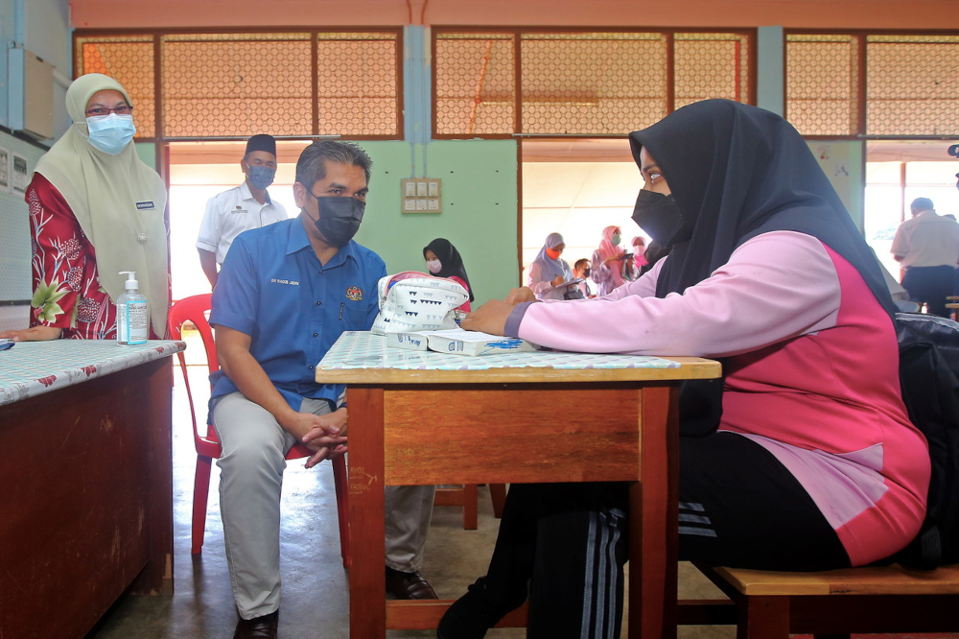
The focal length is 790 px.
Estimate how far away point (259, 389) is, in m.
1.732
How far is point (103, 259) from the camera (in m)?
2.054
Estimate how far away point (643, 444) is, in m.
1.145
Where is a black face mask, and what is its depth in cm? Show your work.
Location: (661, 218)
Edges: (638, 196), (685, 241)
Apparent size = √((685 - 638)² + (241 - 196)²) = 65 px
Real size ≈ 11.8 cm
Depth = focal length × real size / apparent size = 790 × 11.8 / 65 = 143.4 cm
